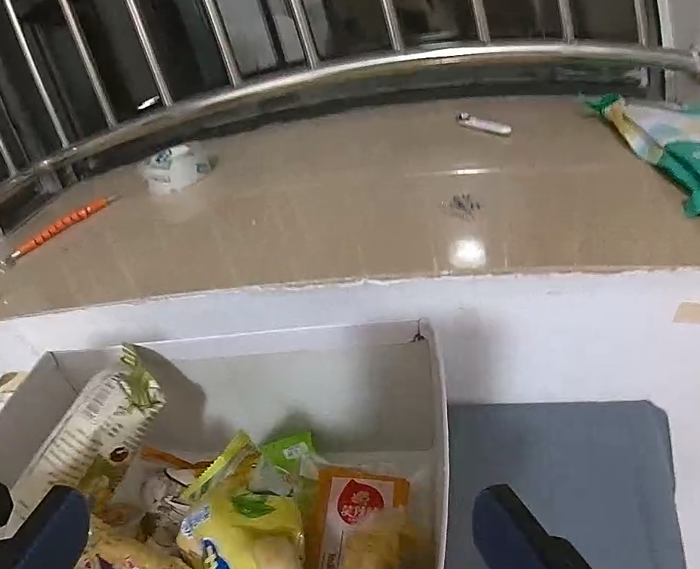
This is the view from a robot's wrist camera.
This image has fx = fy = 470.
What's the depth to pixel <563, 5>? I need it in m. 0.517 m
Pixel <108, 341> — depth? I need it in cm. 36.8 cm
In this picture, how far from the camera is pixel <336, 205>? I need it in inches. 16.4 in
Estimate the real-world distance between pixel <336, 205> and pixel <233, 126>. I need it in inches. 19.4 in
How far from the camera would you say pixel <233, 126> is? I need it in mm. 807 mm
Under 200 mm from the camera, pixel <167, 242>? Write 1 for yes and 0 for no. 0
